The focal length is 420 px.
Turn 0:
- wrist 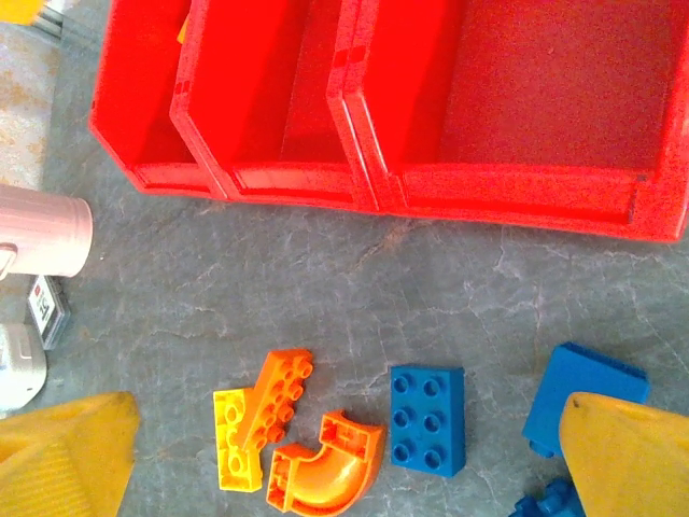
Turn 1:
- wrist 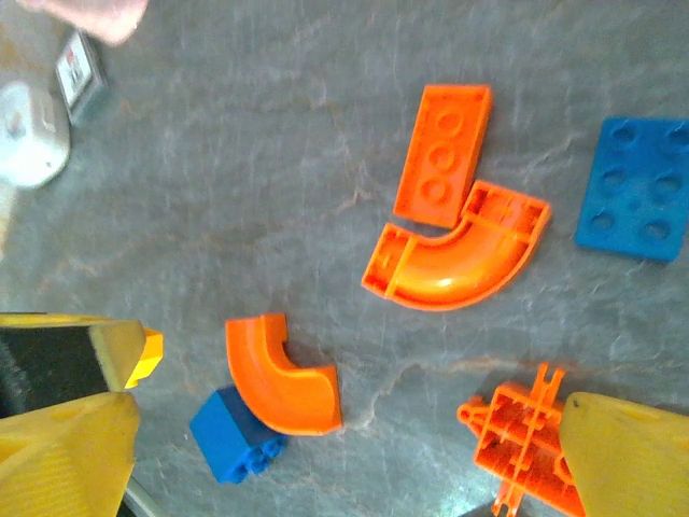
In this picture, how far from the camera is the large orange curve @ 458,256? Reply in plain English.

The large orange curve @ 458,256 sits about 7.4 inches away.

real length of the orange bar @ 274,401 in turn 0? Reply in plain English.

2.5 inches end to end.

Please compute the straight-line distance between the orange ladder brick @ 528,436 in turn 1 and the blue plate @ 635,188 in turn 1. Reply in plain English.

That's roughly 3.8 inches.

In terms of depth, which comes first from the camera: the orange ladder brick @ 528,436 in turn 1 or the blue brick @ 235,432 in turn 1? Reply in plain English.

the orange ladder brick

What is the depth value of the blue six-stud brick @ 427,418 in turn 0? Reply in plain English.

Estimated at 7.8 inches.

